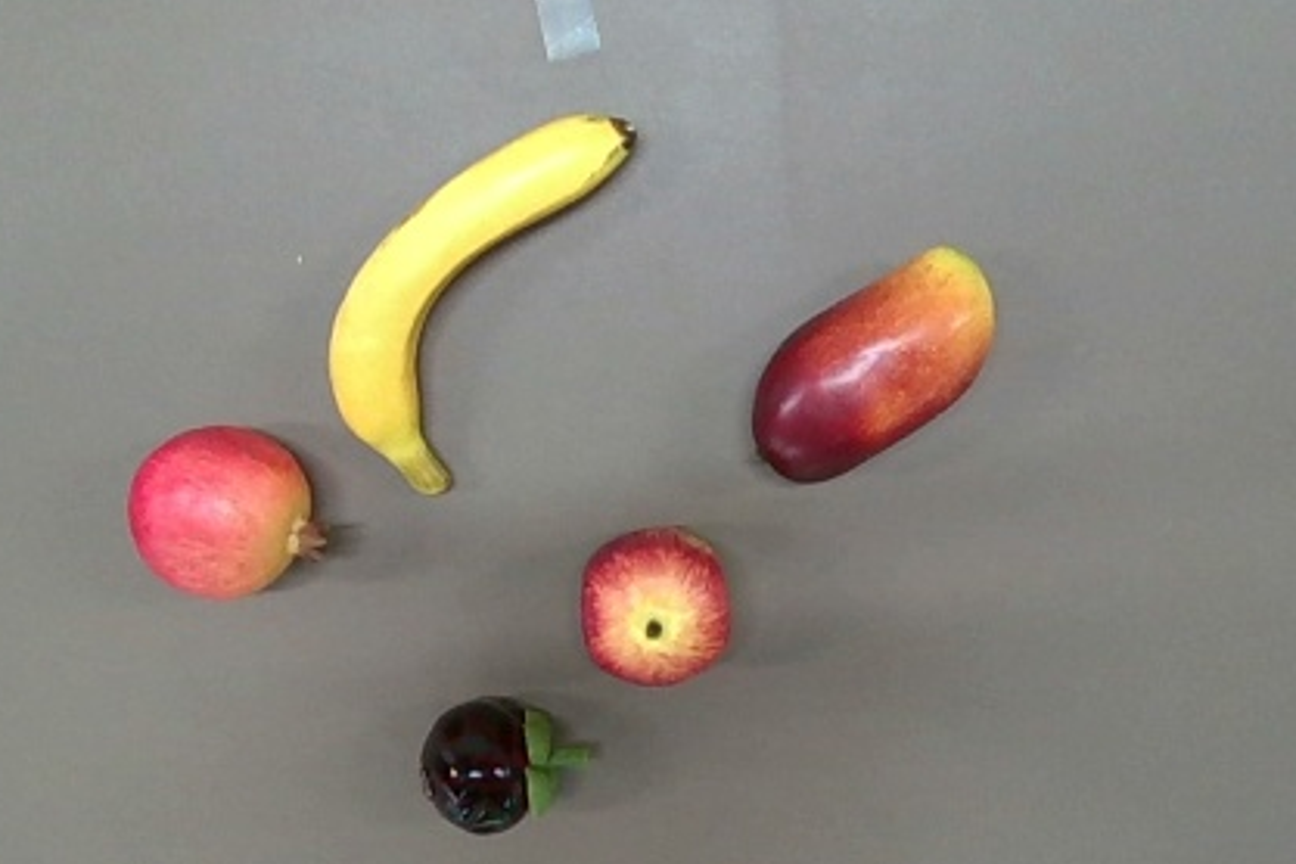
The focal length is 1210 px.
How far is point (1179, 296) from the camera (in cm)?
54.0
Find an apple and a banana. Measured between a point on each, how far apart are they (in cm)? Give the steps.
Apple: pixel (651, 595), depth: about 51.8 cm
Banana: pixel (560, 160), depth: about 51.7 cm
Offset in the image plane: about 19.1 cm
Depth offset = 51.8 - 51.7 = 0.1 cm
Total distance = sqrt(offset in the image plane^2 + depth offset^2) = sqrt(19.1^2 + 0.1^2) = 19.1 cm
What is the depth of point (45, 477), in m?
0.59
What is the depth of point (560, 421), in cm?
56.7
